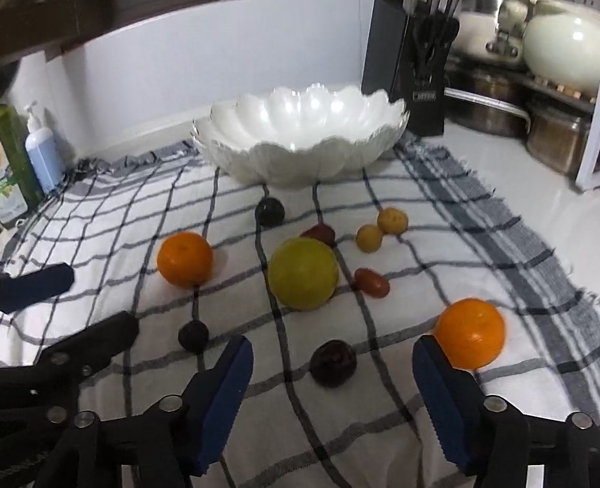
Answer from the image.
[request] Where along the depth axis is the point at (180, 46), counting from the camera?
[reply] 44.5 centimetres.
[request] Find the real distance, not the image one, between the point at (332, 180) and the point at (437, 309).
[reply] 20.5 centimetres.
[request] Depth check: which is nearer the camera, the point at (518, 284) or the point at (408, 60)?
[reply] The point at (518, 284).
[request] 50 centimetres: is the point at (332, 180) farther than that from the camera?
[reply] No.
